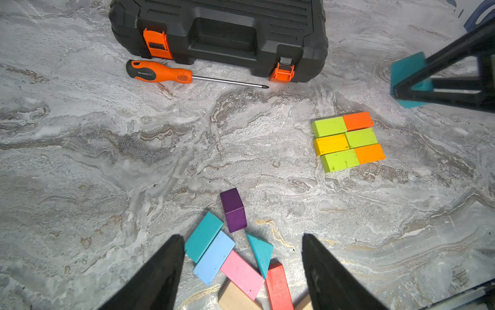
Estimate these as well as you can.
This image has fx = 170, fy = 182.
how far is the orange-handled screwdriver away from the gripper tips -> 32 centimeters.
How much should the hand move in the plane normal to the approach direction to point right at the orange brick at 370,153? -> Right 23 centimeters / down 7 centimeters.
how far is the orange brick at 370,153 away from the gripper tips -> 33 centimeters.
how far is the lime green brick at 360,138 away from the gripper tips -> 32 centimeters.
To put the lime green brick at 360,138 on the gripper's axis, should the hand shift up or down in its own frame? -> Down.
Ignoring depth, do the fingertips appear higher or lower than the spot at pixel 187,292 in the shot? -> Higher.
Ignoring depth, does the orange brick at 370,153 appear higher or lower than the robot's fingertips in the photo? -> Higher.
